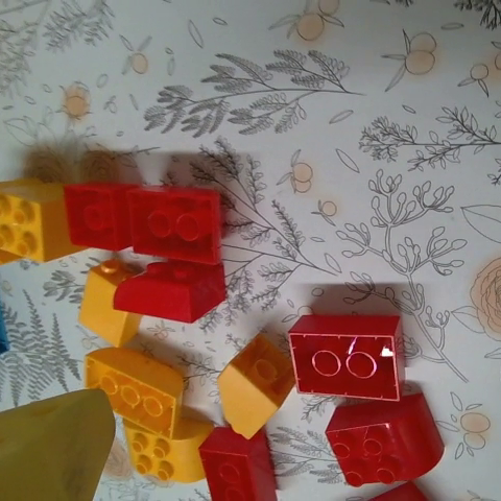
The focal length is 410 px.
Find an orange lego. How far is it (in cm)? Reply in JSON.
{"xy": [257, 381], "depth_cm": 19.1}
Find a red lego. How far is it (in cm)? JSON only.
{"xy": [347, 355], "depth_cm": 18.0}
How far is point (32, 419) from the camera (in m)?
0.075
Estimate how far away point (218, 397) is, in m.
0.240
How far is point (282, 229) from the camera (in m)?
0.197
